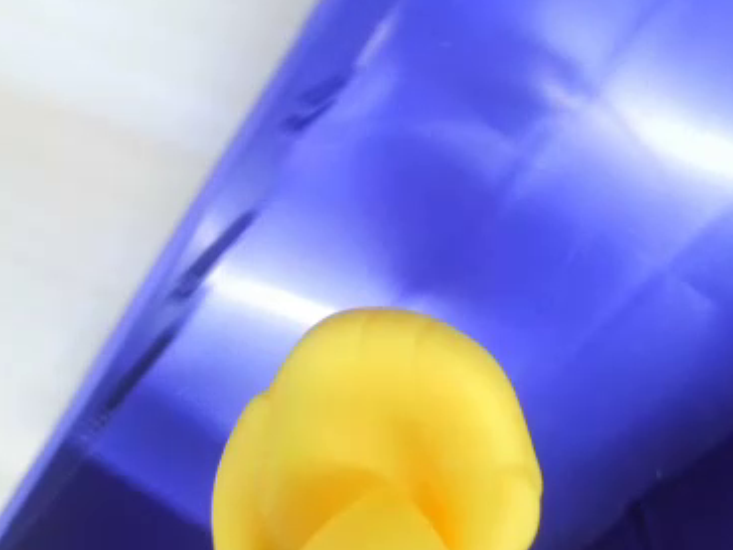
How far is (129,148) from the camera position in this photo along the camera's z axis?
150 millimetres

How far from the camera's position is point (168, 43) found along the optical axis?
142mm

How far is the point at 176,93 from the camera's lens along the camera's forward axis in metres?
0.146

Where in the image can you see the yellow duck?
(375, 450)

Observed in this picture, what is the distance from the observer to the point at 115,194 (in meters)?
0.154

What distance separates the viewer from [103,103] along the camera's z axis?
148 millimetres

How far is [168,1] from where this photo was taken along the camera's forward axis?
0.140 metres

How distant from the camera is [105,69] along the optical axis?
145 mm

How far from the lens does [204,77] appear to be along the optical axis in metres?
0.144
